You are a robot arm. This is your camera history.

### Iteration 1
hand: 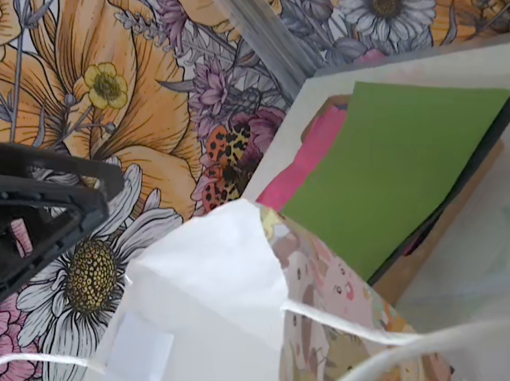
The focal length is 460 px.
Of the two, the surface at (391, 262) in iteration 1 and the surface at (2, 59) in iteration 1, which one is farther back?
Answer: the surface at (2, 59) in iteration 1
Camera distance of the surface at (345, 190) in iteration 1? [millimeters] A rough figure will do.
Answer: 527 millimeters

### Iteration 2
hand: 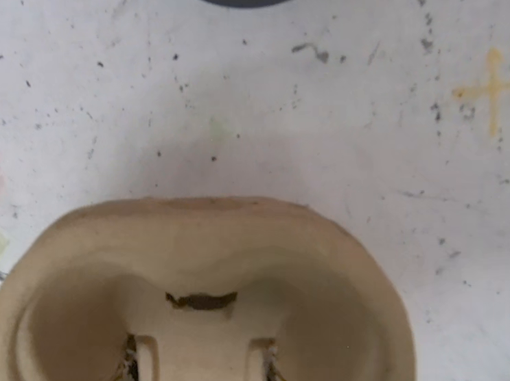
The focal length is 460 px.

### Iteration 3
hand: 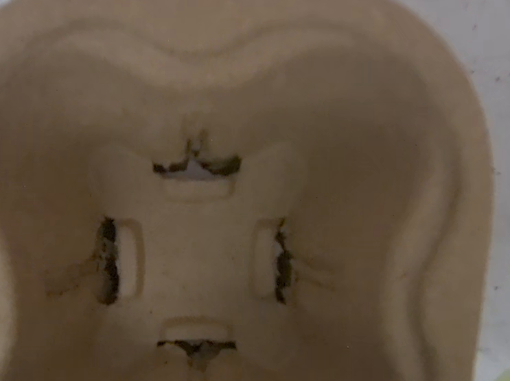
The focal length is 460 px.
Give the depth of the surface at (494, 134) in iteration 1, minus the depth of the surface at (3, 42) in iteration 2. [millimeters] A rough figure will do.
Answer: 252 millimeters
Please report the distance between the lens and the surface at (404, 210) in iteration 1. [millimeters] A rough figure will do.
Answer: 443 millimeters
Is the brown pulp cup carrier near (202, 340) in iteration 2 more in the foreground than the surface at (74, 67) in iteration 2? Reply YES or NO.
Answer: YES
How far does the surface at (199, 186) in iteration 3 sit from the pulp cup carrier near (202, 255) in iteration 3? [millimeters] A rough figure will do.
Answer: 17 millimeters
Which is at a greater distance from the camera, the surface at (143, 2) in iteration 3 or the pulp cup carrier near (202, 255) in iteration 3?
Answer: the pulp cup carrier near (202, 255) in iteration 3
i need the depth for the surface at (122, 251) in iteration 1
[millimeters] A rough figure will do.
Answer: 676 millimeters
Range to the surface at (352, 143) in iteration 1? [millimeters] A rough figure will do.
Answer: 564 millimeters
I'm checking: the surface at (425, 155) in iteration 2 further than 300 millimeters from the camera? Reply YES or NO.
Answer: NO
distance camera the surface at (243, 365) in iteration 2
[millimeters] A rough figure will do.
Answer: 145 millimeters
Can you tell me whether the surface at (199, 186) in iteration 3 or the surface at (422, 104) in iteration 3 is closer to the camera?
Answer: the surface at (422, 104) in iteration 3
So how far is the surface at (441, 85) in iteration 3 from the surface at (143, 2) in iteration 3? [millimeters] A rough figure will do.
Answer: 52 millimeters
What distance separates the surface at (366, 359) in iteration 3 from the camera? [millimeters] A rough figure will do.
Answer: 97 millimeters
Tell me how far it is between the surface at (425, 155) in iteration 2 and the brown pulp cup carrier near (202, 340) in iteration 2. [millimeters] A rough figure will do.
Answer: 100 millimeters
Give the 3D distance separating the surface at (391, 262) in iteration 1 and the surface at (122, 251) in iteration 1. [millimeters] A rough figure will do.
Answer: 417 millimeters
